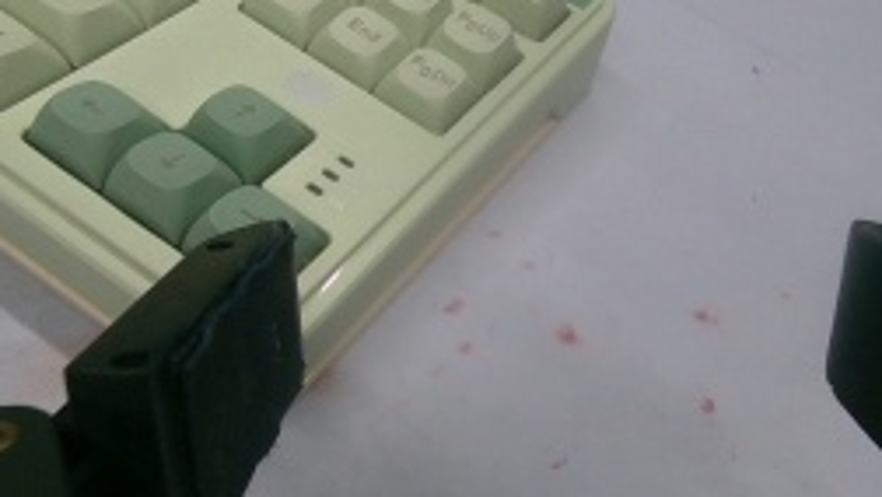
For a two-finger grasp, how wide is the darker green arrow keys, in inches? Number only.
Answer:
0.7
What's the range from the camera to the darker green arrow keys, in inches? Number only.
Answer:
5.5
